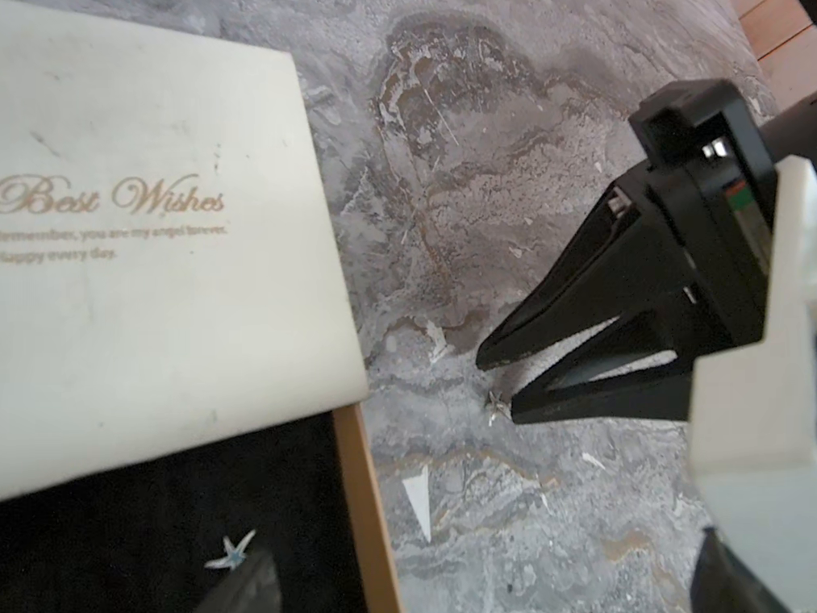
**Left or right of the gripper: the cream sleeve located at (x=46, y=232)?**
left

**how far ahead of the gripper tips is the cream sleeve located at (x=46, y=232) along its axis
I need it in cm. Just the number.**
2.9

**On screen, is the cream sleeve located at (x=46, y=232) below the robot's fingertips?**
no

